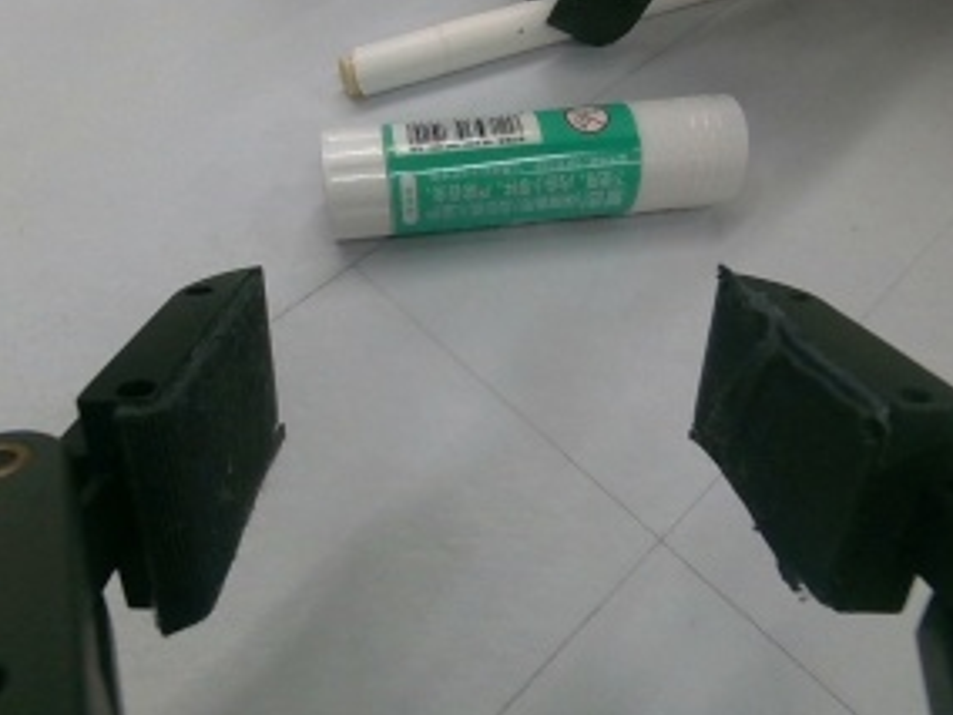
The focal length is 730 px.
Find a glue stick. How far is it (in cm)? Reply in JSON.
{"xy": [437, 176], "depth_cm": 15.9}
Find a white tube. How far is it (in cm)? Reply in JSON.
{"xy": [481, 38], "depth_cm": 20.5}
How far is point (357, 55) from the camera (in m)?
0.197
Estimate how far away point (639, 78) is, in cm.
20.7
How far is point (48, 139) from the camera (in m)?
0.193
